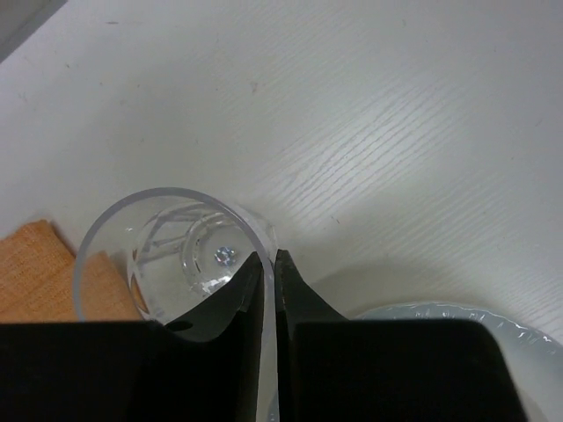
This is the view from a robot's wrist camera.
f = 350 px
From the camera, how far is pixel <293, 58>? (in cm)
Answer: The depth is 22.1 centimetres.
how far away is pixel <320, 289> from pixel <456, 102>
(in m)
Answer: 0.139 metres
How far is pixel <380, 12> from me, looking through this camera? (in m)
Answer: Estimated at 0.212 metres.
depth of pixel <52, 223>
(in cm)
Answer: 25.1 centimetres or so.
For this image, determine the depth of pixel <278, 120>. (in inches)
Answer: Close to 8.8 inches.
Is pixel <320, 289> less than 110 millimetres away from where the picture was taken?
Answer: no
